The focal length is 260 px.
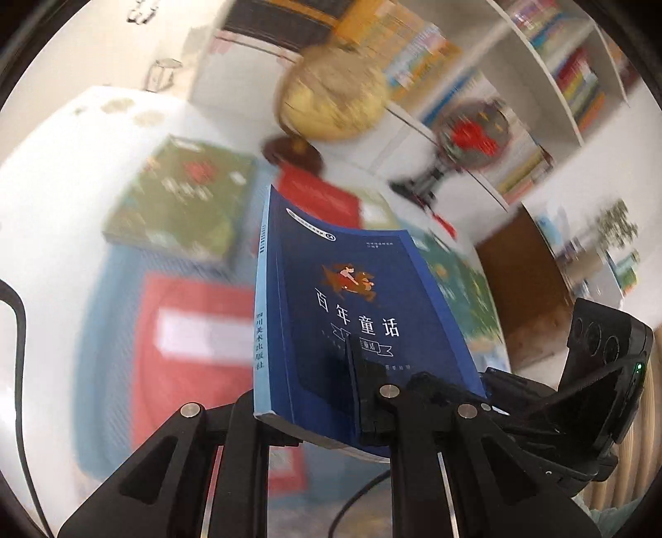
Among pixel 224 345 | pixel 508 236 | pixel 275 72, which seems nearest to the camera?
pixel 224 345

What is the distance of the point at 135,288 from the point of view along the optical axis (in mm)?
205

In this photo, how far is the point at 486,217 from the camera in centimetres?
73.3

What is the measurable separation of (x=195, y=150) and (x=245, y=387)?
1.139 ft

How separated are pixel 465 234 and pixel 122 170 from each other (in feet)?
3.066

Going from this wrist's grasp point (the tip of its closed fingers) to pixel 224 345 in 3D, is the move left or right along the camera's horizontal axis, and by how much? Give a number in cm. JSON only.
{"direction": "left", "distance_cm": 10.1}

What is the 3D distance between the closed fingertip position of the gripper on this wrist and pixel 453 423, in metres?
0.079

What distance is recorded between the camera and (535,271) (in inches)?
23.41

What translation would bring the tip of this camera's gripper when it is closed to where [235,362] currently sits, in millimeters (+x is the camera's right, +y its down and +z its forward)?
(-90, 49, 96)

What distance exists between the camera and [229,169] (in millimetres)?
337

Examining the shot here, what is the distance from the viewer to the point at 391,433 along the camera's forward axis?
6.5 centimetres

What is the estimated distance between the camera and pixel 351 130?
1.143 feet

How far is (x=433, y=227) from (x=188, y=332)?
0.638 m

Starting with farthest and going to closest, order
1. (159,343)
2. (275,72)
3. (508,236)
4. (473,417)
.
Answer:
1. (508,236)
2. (275,72)
3. (159,343)
4. (473,417)

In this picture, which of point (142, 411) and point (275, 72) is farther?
point (275, 72)

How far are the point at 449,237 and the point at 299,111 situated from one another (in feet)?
1.809

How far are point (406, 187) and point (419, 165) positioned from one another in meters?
0.073

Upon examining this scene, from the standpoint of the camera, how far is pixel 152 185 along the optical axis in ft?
0.856

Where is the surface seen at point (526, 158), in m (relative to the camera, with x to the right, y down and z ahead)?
(0.621, -0.369, 0.557)

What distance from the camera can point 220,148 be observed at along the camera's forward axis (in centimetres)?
35.4

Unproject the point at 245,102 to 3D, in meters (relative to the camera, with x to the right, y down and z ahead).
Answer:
(-0.181, -0.377, 0.442)

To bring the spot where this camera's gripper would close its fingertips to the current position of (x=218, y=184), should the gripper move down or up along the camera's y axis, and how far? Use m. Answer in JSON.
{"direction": "up", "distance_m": 0.161}

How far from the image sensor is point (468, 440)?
5.2cm

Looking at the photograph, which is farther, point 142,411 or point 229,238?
point 229,238

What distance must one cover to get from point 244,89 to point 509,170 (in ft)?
2.560

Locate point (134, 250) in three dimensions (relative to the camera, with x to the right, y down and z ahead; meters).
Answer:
(-0.213, -0.028, 0.221)
